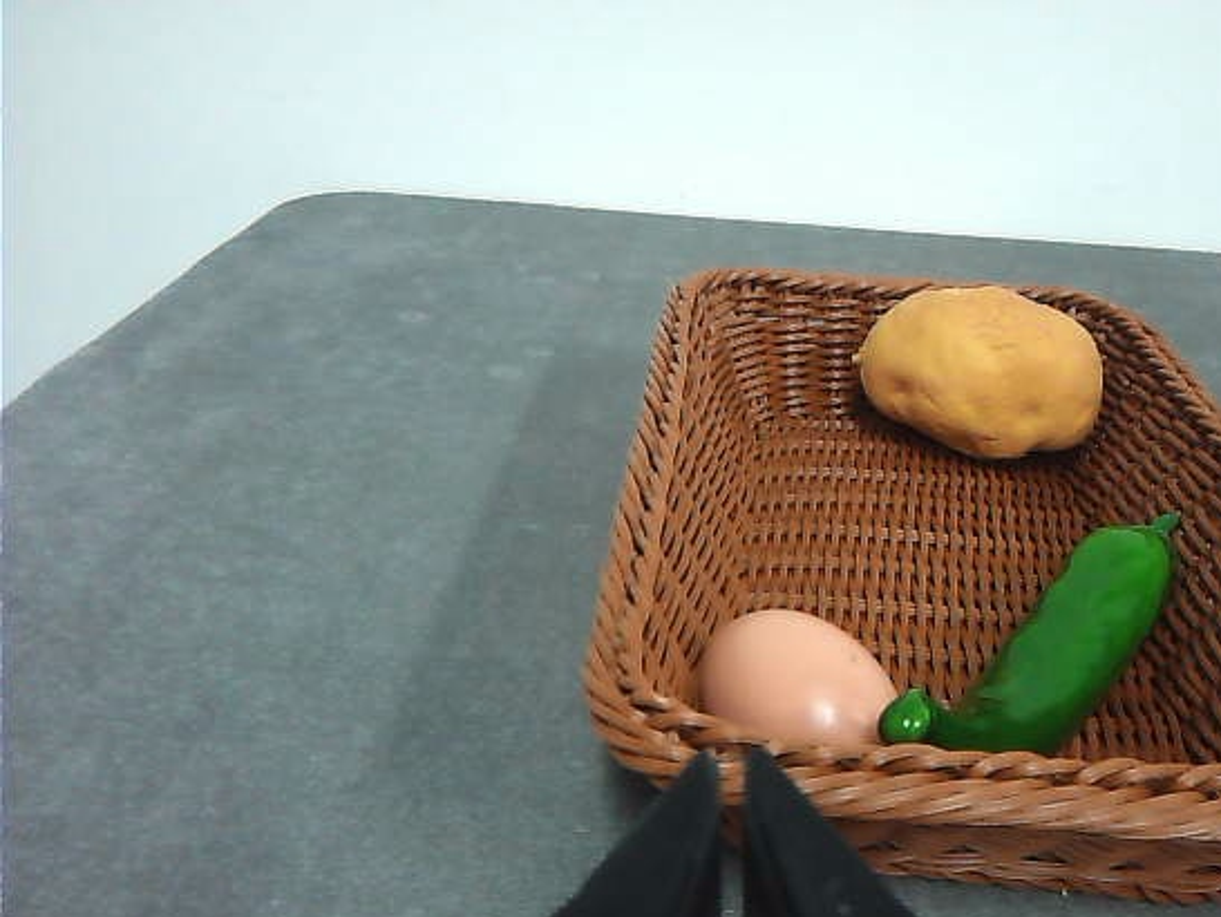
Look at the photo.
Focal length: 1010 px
1. Moving sideways at a steady speed, the green pepper at (1054, 649) would exit the picture quickest by heading which way, left or right?
A) left
B) right
B) right
2. If a cord tied at the lens exactly reached the orange-yellow rounded fruit at (978, 367), would it be too short for the pale egg at (794, 678)?
A) yes
B) no
B) no
3. Which way would a fan aimed from the pale egg at (794, 678) at the orange-yellow rounded fruit at (978, 367) push the air, left or right as seen by the camera?
A) right
B) left
A) right
4. For someone facing the camera, would it be right to tell them the green pepper at (1054, 649) is on their right compared to the pale egg at (794, 678)?
A) yes
B) no
B) no
